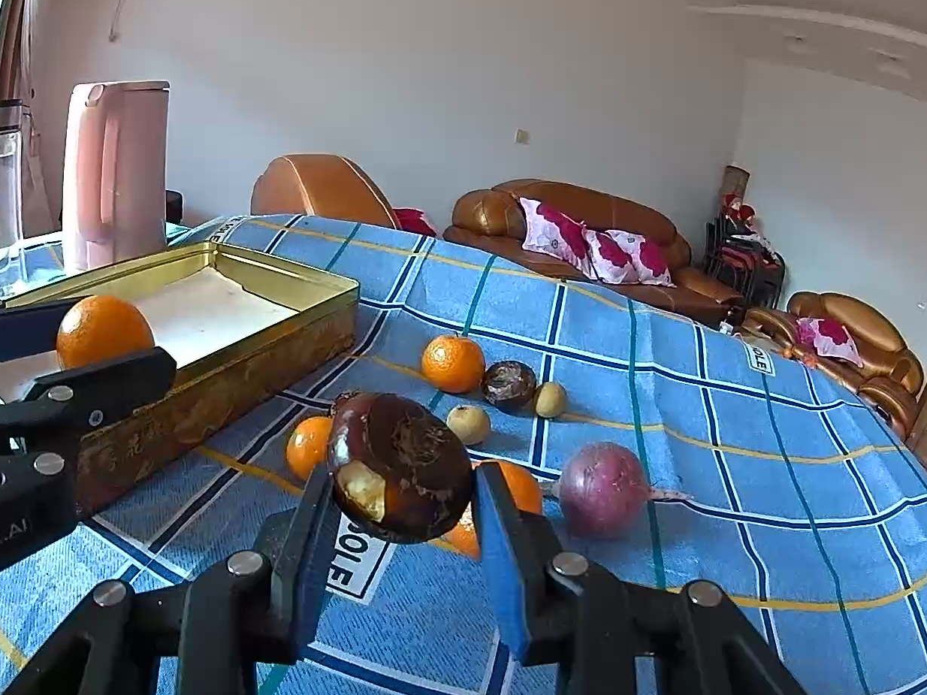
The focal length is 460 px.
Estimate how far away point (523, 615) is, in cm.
6.6
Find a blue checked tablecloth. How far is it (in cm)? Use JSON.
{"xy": [735, 439], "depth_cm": 31.1}
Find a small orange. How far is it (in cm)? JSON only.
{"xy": [452, 362], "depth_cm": 32.9}
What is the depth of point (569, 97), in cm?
266.0
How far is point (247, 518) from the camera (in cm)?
20.2
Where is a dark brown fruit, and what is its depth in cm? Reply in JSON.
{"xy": [508, 382], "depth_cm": 32.7}
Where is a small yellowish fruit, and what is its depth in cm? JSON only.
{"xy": [550, 399], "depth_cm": 32.1}
